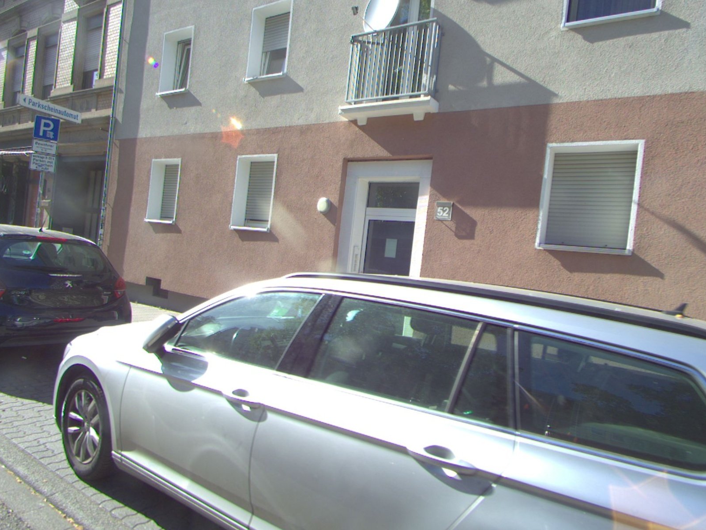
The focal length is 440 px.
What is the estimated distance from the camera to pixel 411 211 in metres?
7.11

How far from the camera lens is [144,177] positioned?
10.6m

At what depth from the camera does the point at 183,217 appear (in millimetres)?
9698

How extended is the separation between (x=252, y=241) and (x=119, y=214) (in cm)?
463

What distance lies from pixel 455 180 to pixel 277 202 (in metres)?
3.44

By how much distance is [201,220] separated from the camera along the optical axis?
9.35 m

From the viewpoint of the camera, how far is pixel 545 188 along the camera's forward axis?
218 inches

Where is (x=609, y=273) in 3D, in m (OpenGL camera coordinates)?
(3.09, -0.10, -5.06)

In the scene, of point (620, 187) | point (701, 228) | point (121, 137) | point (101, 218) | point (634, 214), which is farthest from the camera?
point (101, 218)

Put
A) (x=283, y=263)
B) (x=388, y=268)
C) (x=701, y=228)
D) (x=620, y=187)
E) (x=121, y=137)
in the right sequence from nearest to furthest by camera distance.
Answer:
(x=701, y=228)
(x=620, y=187)
(x=388, y=268)
(x=283, y=263)
(x=121, y=137)

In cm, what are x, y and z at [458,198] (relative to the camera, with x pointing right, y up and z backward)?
(152, 91, -621)

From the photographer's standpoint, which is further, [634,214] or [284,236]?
[284,236]

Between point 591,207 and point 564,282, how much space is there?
1055mm

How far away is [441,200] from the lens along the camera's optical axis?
20.9 feet

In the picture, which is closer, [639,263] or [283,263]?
[639,263]

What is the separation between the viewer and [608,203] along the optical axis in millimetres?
5411

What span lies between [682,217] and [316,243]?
17.2ft

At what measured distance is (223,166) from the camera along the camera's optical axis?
29.8 feet

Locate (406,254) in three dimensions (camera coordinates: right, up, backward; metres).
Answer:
(0.88, 0.16, -7.15)

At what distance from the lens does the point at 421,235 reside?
666cm

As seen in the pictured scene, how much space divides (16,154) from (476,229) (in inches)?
581

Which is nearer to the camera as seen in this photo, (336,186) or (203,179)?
(336,186)

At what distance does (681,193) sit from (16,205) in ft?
59.2
